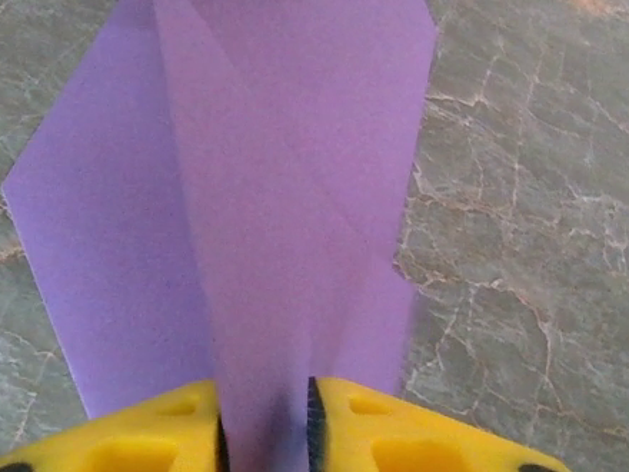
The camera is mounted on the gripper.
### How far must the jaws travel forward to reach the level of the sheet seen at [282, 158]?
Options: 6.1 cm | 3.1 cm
3.1 cm

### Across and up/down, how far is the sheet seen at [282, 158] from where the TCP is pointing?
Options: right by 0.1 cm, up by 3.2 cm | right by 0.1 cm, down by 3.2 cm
right by 0.1 cm, up by 3.2 cm

